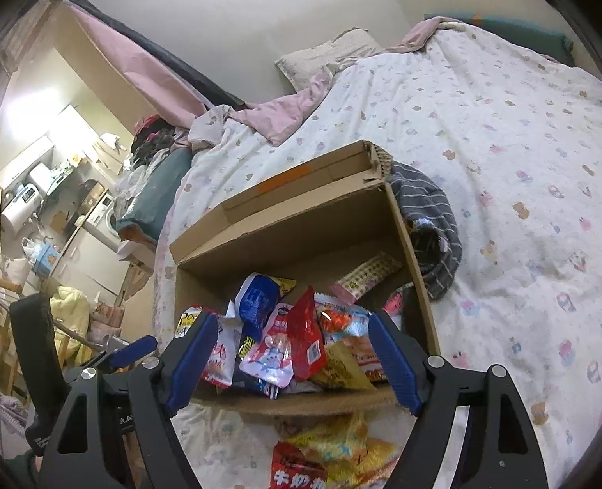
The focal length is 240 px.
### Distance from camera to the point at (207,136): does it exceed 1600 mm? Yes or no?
no

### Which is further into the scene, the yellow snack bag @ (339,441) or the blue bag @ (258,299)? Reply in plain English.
That would be the blue bag.

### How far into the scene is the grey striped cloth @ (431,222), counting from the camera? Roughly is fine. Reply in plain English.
Its depth is about 240 mm.

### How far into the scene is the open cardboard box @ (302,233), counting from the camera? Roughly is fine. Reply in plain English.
265 mm or so.

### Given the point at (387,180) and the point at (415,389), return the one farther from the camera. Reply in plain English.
That would be the point at (387,180).

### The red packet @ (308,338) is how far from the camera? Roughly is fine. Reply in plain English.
Somewhere near 229 mm.

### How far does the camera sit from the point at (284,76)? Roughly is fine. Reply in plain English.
1249 mm.

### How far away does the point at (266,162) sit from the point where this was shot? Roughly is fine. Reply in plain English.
The point at (266,162) sits about 619 mm away.

